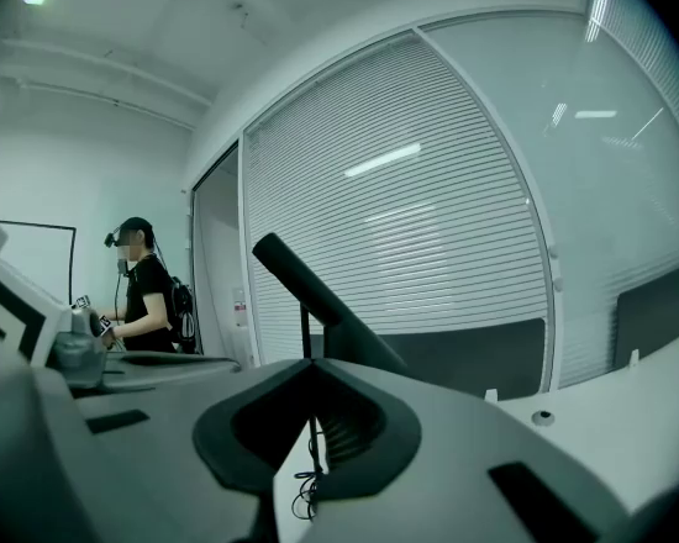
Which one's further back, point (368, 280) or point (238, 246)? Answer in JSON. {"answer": "point (238, 246)"}
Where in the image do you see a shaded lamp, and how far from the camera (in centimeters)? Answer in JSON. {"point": null, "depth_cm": null}
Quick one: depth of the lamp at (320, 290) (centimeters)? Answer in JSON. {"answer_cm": 24.6}
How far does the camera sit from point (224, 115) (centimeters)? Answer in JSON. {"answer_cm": 116.7}
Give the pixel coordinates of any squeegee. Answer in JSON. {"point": null}
